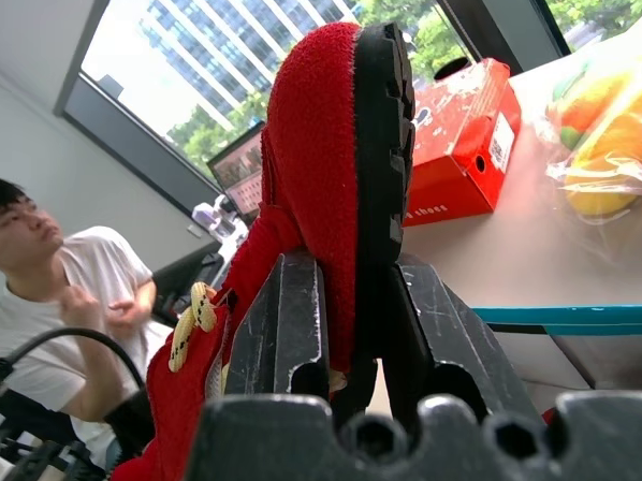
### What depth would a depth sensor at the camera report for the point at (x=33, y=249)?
0.936m

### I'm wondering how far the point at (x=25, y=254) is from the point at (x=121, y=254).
0.220m

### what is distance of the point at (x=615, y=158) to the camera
0.293m

